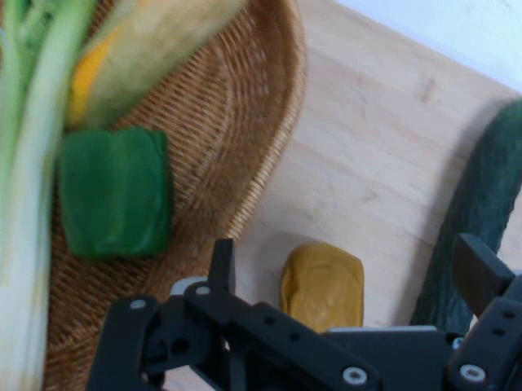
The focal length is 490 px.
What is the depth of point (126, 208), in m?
0.275
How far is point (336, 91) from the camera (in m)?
0.375
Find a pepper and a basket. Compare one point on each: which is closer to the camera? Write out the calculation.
Pepper: at (115, 179), depth: about 27.8 cm
Basket: at (227, 109), depth: about 35.6 cm
Depths: 27.8 < 35.6
Closer to the camera: pepper
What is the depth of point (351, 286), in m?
0.301
